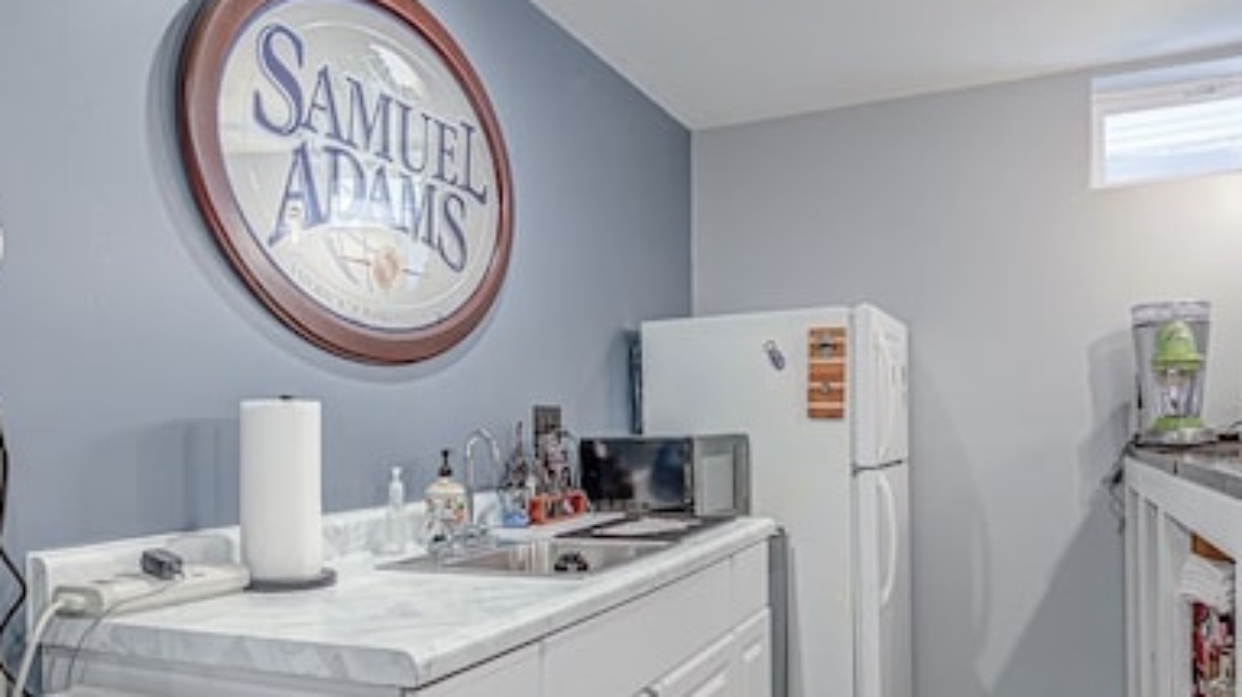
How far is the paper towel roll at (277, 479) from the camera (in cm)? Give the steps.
Edges: (278, 397), (284, 584)
Real size: about 31.5 cm
Apparent size = sqrt((284 - 278)^2 + (584 - 397)^2) = 187 px
Focal length: about 950 px
Depth = focal length * real size / apparent size = 950 * 31.5 / 187 = 160.0 cm
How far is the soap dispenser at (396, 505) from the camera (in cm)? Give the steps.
Edges: (395, 465), (398, 555)
Real size: about 19.7 cm
Apparent size = sqrt((398 - 395)^2 + (555 - 465)^2) = 90 px
Depth = focal length * real size / apparent size = 950 * 19.7 / 90 = 207.9 cm
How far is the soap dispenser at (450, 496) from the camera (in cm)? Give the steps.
Edges: (446, 449), (448, 541)
Real size: about 20.0 cm
Apparent size = sqrt((448 - 446)^2 + (541 - 449)^2) = 92 px
Depth = focal length * real size / apparent size = 950 * 20.0 / 92 = 206.5 cm
